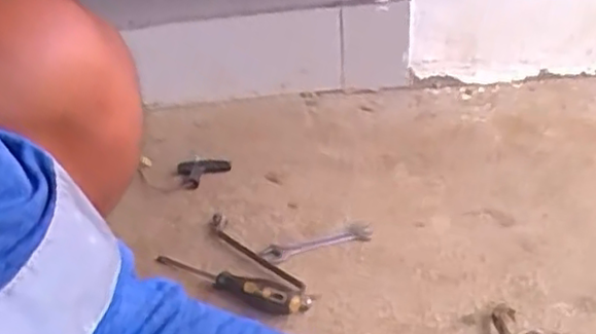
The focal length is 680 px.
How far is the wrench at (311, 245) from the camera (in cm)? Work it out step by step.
Opposite edges: (261, 256), (371, 229)
True size across the line of sight: about 14.5 cm
Size in pixels = sqrt((371 - 261)^2 + (256 - 229)^2) = 113 px
Distance = focal length * true size / size in pixels = 680 * 14.5 / 113 = 87.3 cm
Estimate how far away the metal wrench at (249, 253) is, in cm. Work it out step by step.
Opposite edges: (211, 217), (302, 293)
True size across the line of sight: about 14.7 cm
Size in pixels = sqrt((302 - 211)^2 + (293 - 217)^2) = 119 px
Distance = focal length * true size / size in pixels = 680 * 14.7 / 119 = 84.0 cm
